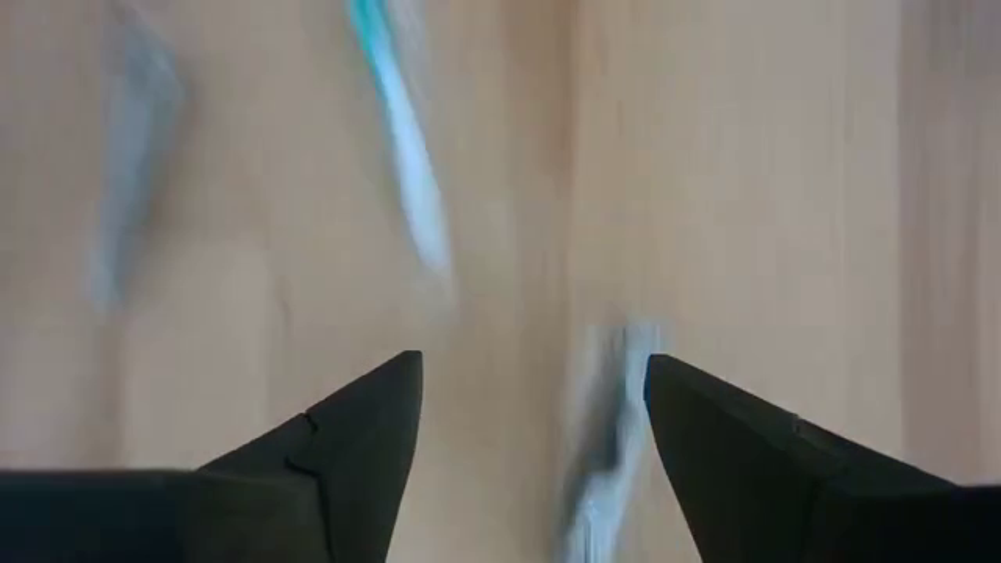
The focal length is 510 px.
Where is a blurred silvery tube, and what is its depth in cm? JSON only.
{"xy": [602, 438], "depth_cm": 15.6}
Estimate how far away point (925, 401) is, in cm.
16.5
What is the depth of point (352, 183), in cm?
15.4
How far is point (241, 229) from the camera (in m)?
0.15
